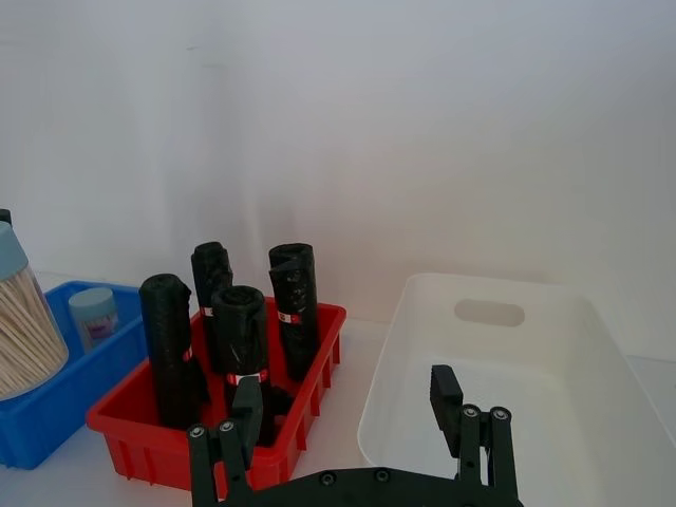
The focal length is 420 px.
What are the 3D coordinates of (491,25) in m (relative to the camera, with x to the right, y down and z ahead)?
(0.166, -0.244, 0.441)

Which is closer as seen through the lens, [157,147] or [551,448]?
[551,448]

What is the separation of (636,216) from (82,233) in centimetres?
81.9

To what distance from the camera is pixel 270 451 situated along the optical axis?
313 mm

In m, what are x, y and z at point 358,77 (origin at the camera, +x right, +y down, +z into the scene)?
(0.027, -0.212, 0.499)

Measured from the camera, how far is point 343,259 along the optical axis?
23.51 inches

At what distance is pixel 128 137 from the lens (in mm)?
619

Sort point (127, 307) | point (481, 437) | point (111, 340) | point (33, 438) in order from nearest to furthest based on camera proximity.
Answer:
point (481, 437) → point (33, 438) → point (111, 340) → point (127, 307)

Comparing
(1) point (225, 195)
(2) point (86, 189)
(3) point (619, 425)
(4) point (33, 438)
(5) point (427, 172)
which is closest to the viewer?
(3) point (619, 425)

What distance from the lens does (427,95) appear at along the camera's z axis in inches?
19.11

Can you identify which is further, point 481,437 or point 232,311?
point 232,311

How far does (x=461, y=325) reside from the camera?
0.504 m

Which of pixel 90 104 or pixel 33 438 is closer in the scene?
pixel 33 438

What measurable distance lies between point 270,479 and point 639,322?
478 mm

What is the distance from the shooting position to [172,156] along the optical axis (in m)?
0.611

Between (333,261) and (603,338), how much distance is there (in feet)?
1.124

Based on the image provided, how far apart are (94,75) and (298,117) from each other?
31.5 cm

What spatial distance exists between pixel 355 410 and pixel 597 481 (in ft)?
0.737

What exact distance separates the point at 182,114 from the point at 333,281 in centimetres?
31.9

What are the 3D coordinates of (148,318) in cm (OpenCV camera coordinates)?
(-16.5, 5.7, 36.4)

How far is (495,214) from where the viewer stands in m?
0.514

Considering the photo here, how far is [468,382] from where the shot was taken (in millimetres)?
478

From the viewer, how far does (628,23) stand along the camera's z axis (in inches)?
16.05
